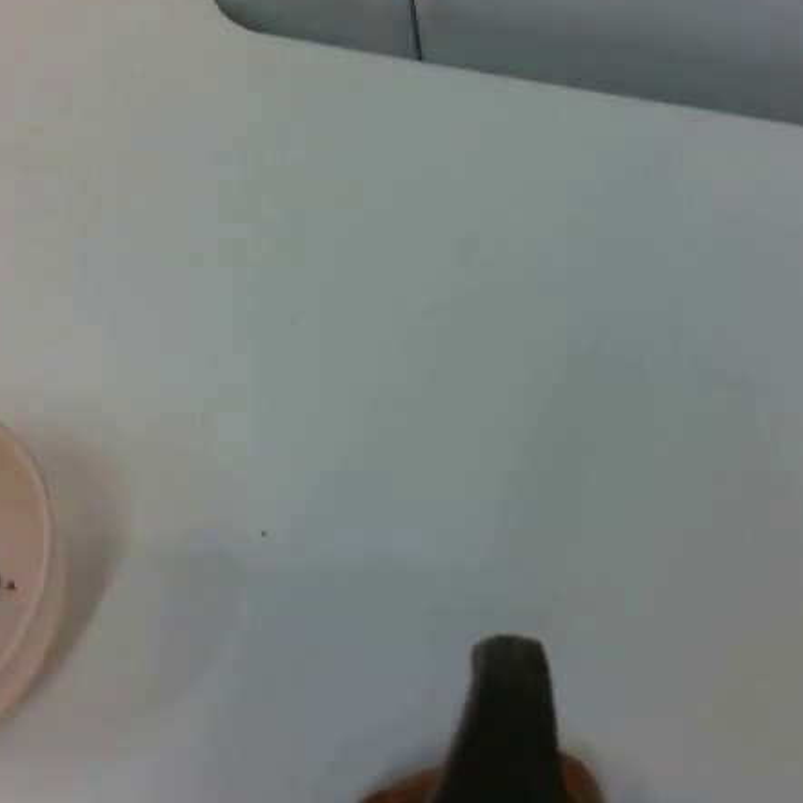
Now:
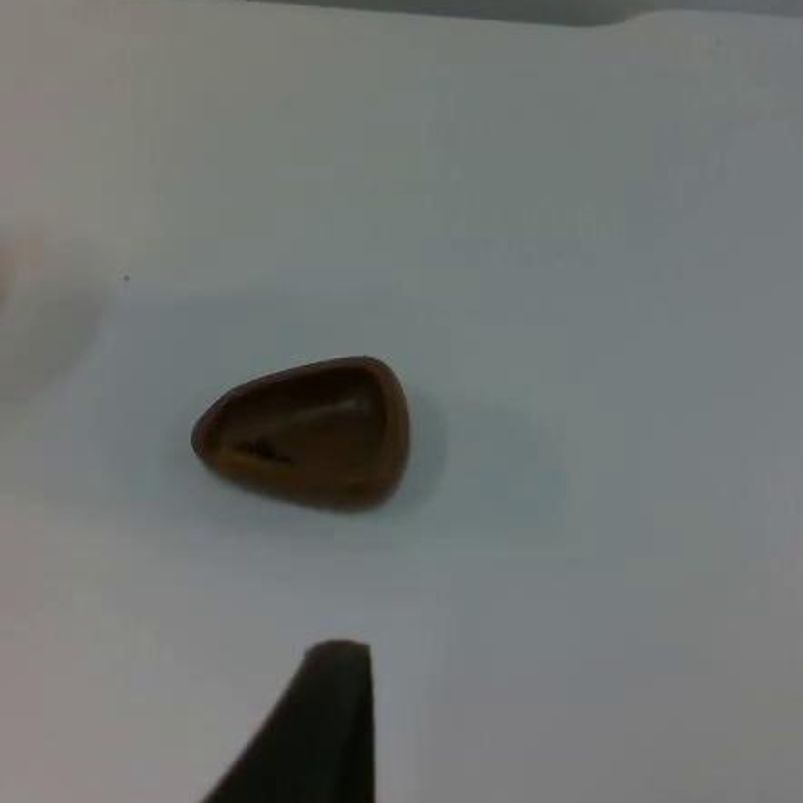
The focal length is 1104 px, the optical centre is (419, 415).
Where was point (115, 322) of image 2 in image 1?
[249, 610]
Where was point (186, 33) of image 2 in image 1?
[339, 118]
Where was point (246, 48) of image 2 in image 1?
[413, 148]
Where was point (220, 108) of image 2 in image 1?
[380, 252]
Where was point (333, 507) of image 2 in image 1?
out of view
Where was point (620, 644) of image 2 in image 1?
out of view
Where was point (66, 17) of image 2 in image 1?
[194, 80]
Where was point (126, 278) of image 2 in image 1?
[262, 536]
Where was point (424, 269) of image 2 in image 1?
[632, 561]
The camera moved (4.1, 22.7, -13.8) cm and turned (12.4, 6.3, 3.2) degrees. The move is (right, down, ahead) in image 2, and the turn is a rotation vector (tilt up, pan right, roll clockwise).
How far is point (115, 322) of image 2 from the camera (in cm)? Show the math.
Same point in image 1: (249, 610)
Lens distortion: small
Without the rotation = (249, 610) rotated by (-12.4, -6.3, -3.2) degrees = (125, 893)
Parallax in y = 893 - 322 = 571 px
Pixels from centre = 893 - 415 = 478 px
Depth = (focal length · move down - pixels from centre · move ahead) / parallax = (1104 · 22.7 - 478 · (-13.8)) / 571 = (25060.8 - (-6596.4)) / 571 = 31657.2 / 571 = 55.4 cm
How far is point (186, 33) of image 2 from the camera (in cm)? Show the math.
Same point in image 1: (339, 118)
Lens distortion: small
Without the rotation = (339, 118) rotated by (-12.4, -6.3, -3.2) degrees = (210, 370)
Parallax in y = 370 - 33 = 337 px
Pixels from centre = 370 - 415 = -45 px
Depth = (focal length · move down - pixels from centre · move ahead) / parallax = (1104 · 22.7 - (-45) · (-13.8)) / 337 = (25060.8 - 621) / 337 = 24439.8 / 337 = 72.5 cm
